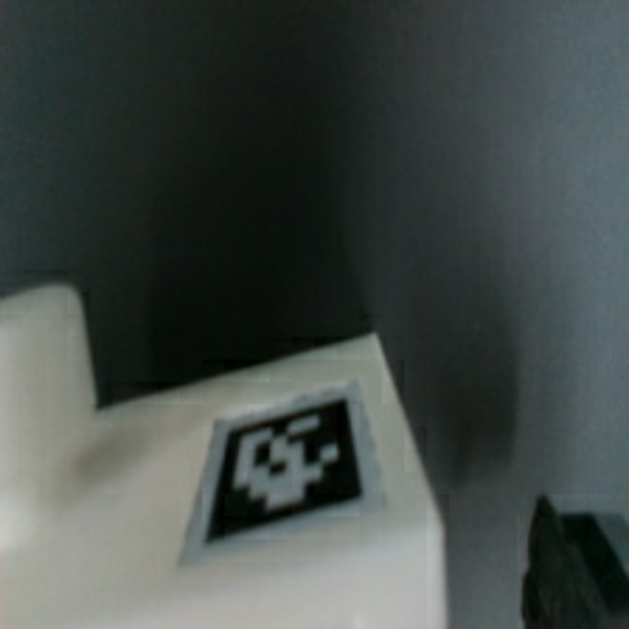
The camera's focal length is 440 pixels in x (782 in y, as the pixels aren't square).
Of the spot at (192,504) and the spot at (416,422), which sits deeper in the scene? spot at (416,422)
